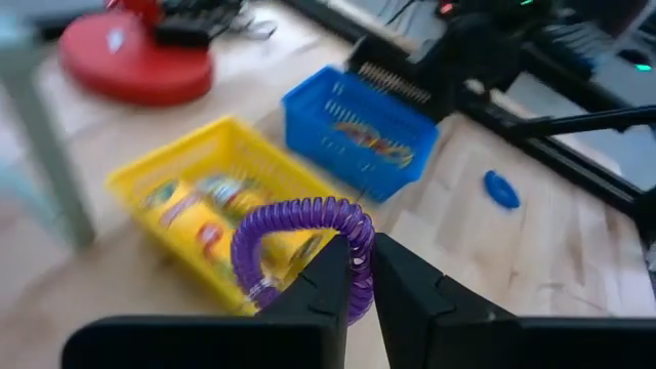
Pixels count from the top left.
Q1. Quick one: gripper-relative move to the blue basket at pixel (333, 98), all three components?
A1. Left 0.8 cm, up 1.8 cm, forward 32.8 cm

Q2. How far apart are the jaw tips and the yellow basket at pixel (223, 148)?
A2. 20.9 cm

